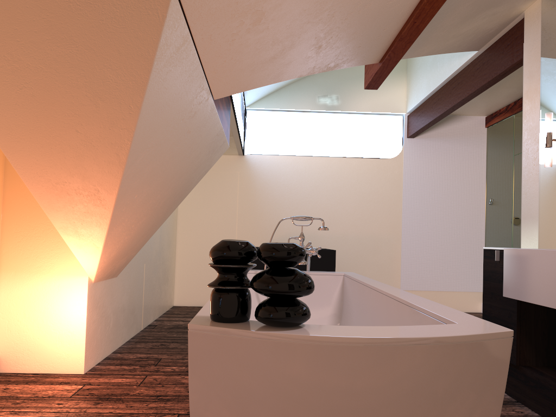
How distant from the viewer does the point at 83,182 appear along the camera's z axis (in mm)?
2120

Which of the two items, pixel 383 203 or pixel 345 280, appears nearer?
pixel 345 280

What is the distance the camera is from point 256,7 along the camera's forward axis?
1723mm

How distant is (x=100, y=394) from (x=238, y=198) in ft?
12.1

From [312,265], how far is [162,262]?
1.62 metres

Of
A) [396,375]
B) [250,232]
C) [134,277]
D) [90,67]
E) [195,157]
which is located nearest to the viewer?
[396,375]

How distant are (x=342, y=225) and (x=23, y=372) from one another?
158 inches

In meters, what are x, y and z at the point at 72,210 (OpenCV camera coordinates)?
(-0.99, -0.08, 2.32)

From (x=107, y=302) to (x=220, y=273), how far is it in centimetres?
245

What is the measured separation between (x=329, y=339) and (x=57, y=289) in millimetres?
2418

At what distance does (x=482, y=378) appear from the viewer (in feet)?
3.83

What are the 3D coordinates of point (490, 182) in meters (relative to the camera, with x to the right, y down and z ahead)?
(2.66, -0.56, 6.03)

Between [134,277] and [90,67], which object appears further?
[134,277]

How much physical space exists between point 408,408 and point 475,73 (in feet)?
12.6

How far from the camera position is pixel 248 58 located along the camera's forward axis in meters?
2.14

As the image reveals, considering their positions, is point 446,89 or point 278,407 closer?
point 278,407

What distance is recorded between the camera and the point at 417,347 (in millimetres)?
1072

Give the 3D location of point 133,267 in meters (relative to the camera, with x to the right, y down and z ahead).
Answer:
(-1.21, 0.34, 4.03)

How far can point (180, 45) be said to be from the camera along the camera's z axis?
1.64 m

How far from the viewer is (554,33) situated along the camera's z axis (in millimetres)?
3028

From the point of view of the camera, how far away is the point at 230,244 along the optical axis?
119 cm

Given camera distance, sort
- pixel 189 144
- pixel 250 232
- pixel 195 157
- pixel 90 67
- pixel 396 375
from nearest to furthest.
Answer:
pixel 396 375, pixel 90 67, pixel 189 144, pixel 195 157, pixel 250 232

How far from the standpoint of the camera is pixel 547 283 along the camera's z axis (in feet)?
7.35
